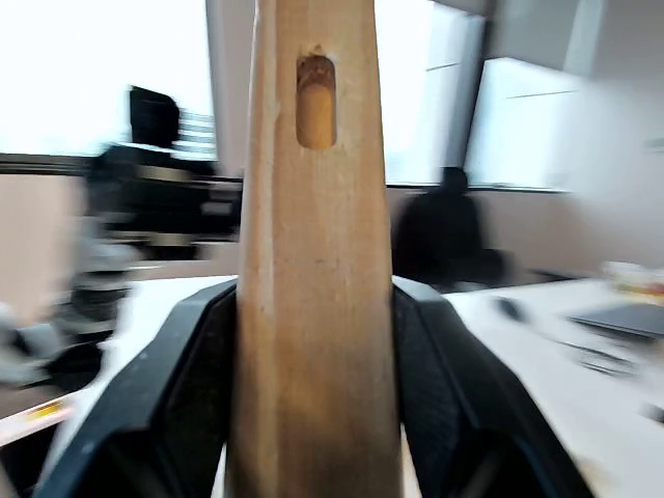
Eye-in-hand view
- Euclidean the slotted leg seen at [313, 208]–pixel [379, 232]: 2 cm
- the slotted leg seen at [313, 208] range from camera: 8 cm
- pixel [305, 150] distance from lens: 8 cm
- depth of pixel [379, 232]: 8 cm
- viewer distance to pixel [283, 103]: 8 cm
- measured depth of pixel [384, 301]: 8 cm
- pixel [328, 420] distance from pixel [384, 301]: 3 cm
